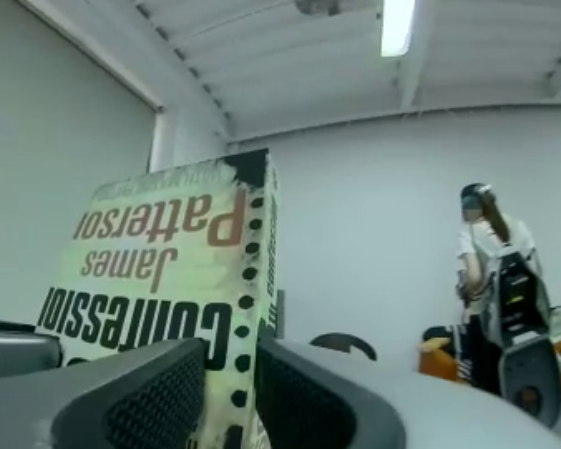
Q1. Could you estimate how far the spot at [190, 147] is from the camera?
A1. about 2.02 m

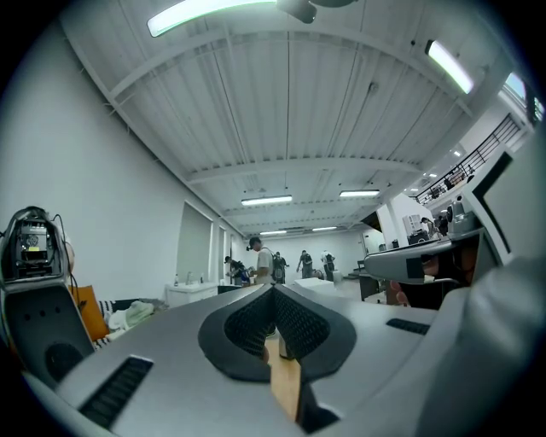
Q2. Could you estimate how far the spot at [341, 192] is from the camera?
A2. about 2.76 m

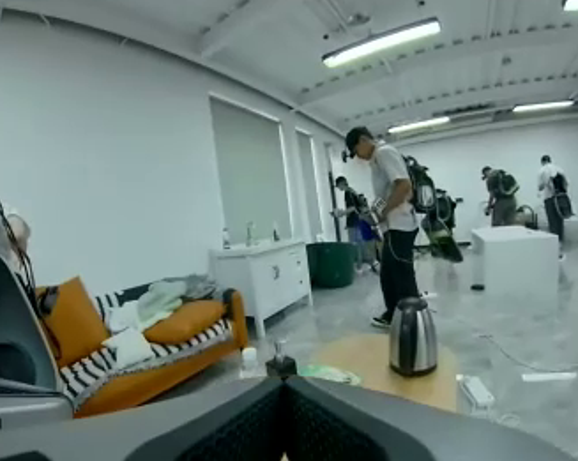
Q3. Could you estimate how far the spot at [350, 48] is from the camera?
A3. about 2.26 m

